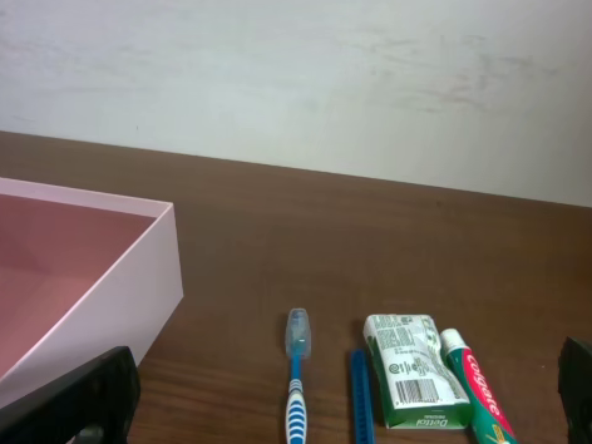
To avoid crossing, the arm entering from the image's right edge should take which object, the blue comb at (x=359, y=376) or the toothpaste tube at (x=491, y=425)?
the toothpaste tube

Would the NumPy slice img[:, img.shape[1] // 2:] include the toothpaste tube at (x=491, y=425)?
yes

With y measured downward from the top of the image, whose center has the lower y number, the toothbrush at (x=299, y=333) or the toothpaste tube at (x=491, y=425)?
the toothbrush

